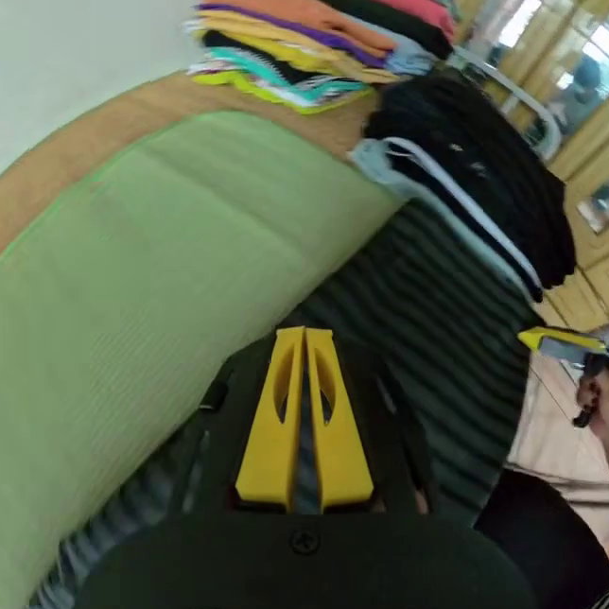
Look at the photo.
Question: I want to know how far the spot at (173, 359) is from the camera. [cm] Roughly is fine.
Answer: approx. 23 centimetres

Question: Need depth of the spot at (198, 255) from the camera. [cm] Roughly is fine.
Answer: approx. 29 centimetres

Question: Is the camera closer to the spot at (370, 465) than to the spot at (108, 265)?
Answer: yes

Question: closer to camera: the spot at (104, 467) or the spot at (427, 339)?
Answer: the spot at (104, 467)

